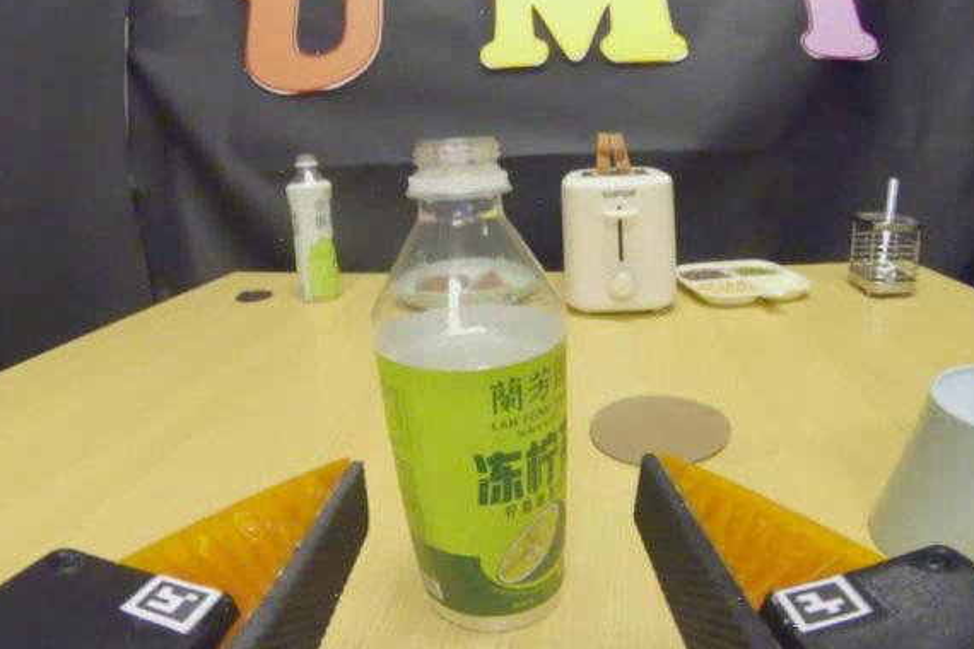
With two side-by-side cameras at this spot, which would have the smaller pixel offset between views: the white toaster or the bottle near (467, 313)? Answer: the white toaster
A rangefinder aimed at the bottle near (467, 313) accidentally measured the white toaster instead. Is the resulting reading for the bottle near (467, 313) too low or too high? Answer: too high
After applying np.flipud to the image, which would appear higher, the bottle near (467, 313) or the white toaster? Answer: the bottle
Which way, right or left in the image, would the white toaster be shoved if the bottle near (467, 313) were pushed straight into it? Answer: right
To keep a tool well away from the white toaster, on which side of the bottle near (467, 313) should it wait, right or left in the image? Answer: left
